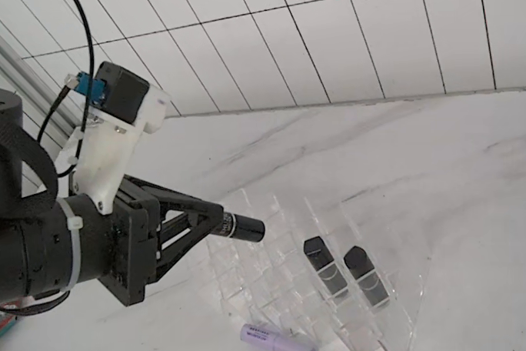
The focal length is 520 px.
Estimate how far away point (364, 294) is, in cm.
49.8
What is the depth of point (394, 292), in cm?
48.9
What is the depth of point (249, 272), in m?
0.58
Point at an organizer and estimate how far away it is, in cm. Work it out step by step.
Pixel: (264, 284)
Edges: (297, 336), (331, 205)
Apparent size = √((331 − 297)² + (336 − 205)²) = 135 px
Actual size ≈ 14.0 cm
Distance from the camera = focal length × actual size / apparent size = 520 × 14.0 / 135 = 53.9 cm
